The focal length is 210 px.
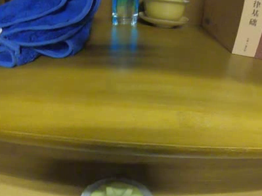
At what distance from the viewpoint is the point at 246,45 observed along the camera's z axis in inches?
11.01

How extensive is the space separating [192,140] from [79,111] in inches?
3.29

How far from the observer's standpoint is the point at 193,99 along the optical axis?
17.7 cm

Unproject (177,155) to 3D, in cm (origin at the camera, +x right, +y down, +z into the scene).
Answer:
(3.0, 4.2, 13.3)

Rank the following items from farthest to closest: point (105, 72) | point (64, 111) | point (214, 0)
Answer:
point (214, 0), point (105, 72), point (64, 111)

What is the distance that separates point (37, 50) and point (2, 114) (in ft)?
0.34

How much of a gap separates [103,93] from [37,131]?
66 mm

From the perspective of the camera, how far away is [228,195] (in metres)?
0.21

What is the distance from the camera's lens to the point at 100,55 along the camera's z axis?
0.809ft

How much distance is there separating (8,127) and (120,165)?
0.496 ft

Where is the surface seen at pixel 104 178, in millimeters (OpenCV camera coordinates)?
(-30, 106, 232)

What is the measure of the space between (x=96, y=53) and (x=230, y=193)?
0.25 metres

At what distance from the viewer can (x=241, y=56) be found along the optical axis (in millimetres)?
288

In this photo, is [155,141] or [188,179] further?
[188,179]

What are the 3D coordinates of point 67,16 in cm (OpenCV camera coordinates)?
(-7.1, -11.1, 22.5)

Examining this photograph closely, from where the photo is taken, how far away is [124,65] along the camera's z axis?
22.6 cm

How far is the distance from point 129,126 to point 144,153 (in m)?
0.02

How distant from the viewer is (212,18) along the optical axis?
1.167ft

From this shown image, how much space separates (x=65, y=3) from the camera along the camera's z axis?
0.23 m

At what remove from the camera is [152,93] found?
0.591ft

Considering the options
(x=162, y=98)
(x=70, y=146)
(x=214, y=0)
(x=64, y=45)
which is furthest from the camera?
(x=214, y=0)

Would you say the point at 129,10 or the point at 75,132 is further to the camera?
the point at 129,10

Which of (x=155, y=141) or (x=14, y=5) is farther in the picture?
(x=14, y=5)
